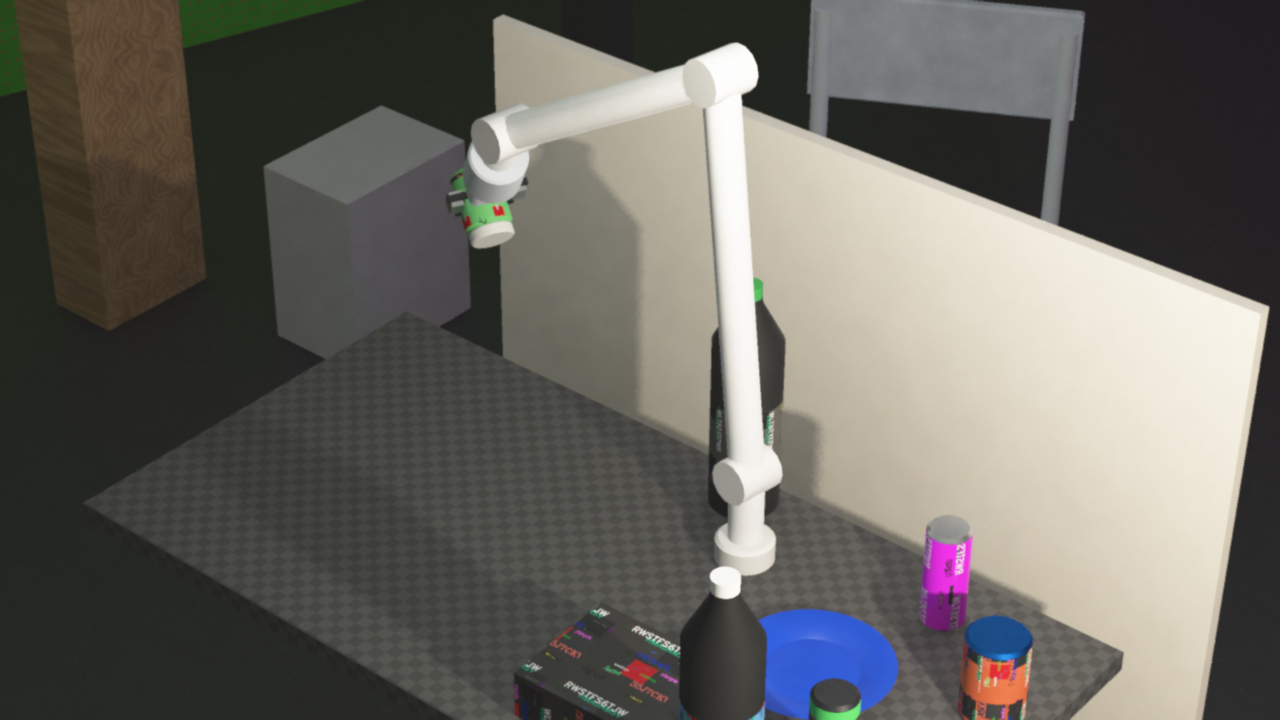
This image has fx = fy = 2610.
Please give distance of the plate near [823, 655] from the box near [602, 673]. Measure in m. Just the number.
0.28

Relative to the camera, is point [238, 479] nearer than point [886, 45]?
yes

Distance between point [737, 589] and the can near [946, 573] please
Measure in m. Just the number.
0.44

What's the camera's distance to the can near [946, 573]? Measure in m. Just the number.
2.94

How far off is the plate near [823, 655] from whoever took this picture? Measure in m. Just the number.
2.95

